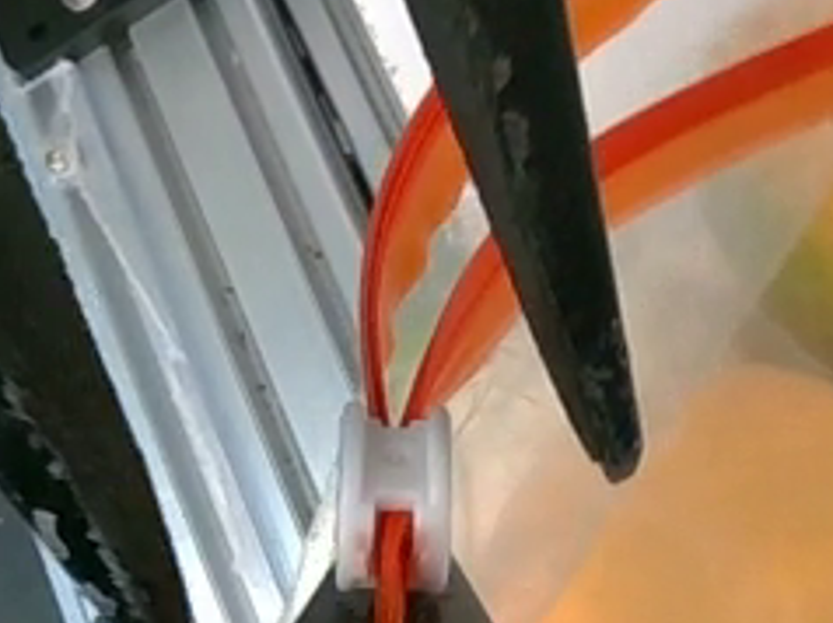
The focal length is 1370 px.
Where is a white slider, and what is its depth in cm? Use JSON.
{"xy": [390, 502], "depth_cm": 13.1}
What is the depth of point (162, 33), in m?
0.432
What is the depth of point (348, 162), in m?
0.400
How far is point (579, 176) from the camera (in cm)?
11.5
